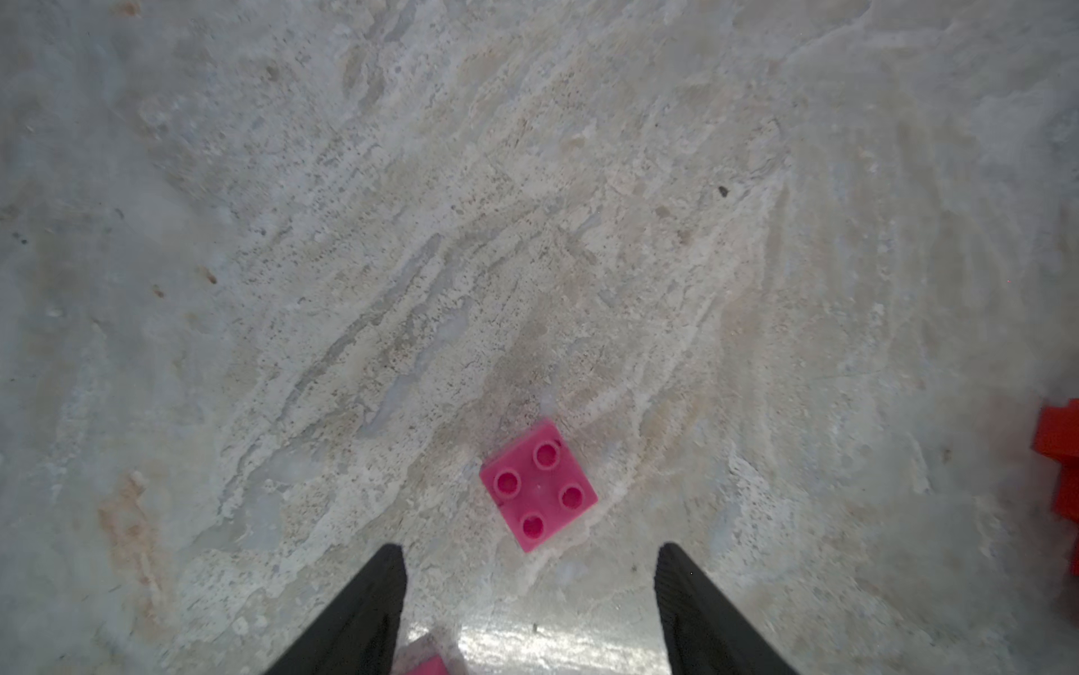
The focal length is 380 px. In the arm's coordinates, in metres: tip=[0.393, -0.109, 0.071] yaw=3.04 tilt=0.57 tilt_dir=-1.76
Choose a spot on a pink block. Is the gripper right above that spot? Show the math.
Pink block: at (541, 490)
Going straight down, the gripper lands at: (526, 509)
Offset right in the image ≈ 0.005 m
Offset up in the image ≈ 0.006 m
Image right, in the arm's axes = (cos(yaw), sin(yaw)) = (cos(3.04), sin(3.04)) = (-0.995, 0.101)
Image up, in the arm's axes = (-sin(yaw), cos(yaw)) = (-0.101, -0.995)
Move = offset right · image right + offset up · image up = 0.005 · (-0.995, 0.101) + 0.006 · (-0.101, -0.995) = (-0.006, -0.005) m
Goal = tip + move = (0.393, -0.109) + (-0.006, -0.005) = (0.387, -0.114) m
Length of the move = √((-0.006)² + (-0.005)²) = 0.008 m
Lined up (within 0.02 m)? 0.008 < 0.02, so yes
